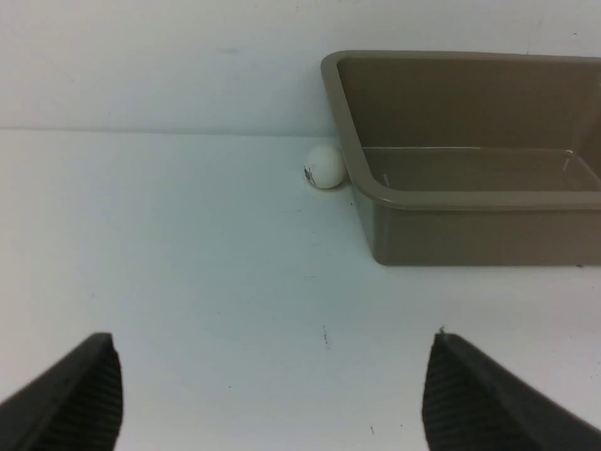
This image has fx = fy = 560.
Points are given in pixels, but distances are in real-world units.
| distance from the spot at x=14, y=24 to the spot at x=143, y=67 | 0.12 metres |
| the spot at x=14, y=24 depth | 0.49 metres |
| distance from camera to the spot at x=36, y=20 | 0.49 metres |
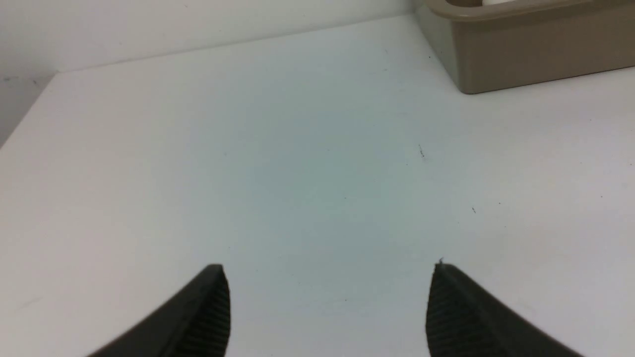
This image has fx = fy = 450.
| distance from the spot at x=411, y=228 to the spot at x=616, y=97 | 0.22 metres |
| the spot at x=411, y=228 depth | 0.31 metres |
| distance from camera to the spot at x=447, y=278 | 0.10 metres |
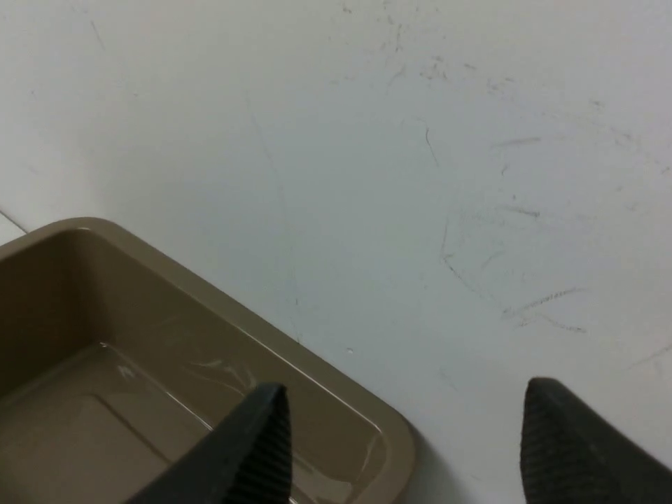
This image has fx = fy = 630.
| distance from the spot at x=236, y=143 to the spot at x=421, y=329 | 0.12 metres |
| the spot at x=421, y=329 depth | 0.28 metres |
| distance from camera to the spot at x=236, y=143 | 0.30 metres |
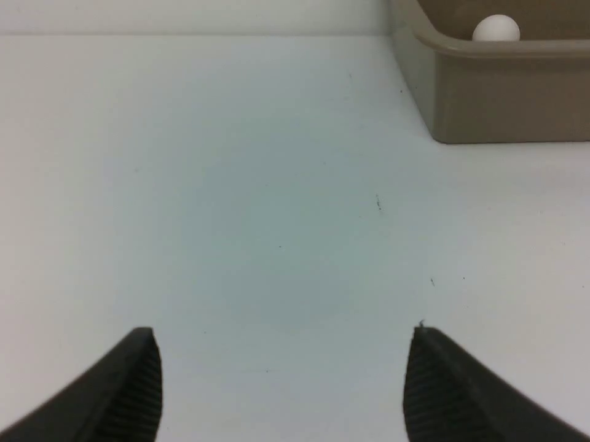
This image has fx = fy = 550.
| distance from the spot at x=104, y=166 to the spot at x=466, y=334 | 0.26 metres |
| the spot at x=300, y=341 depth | 0.29 metres |
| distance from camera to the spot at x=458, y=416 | 0.09 metres |
